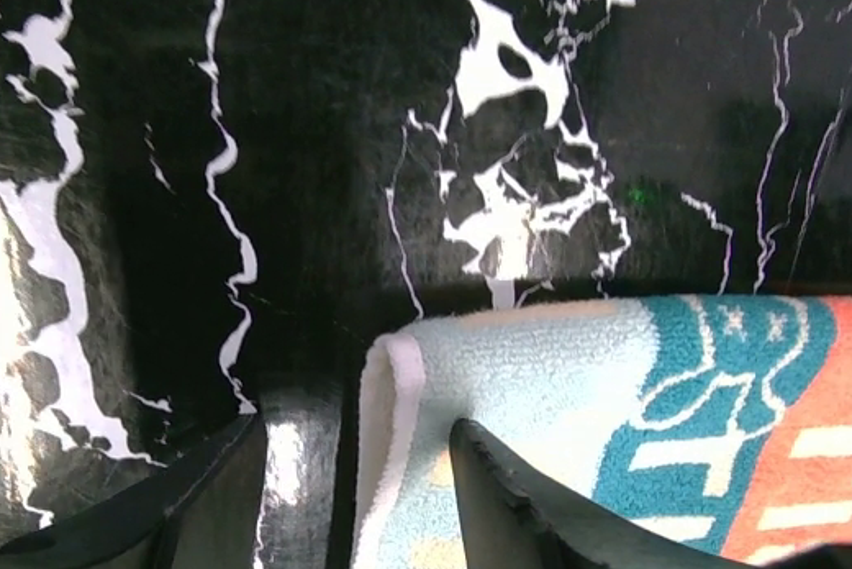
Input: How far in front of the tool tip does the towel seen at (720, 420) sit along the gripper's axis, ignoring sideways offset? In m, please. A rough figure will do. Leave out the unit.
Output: 0.02
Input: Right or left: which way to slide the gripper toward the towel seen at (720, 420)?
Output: right
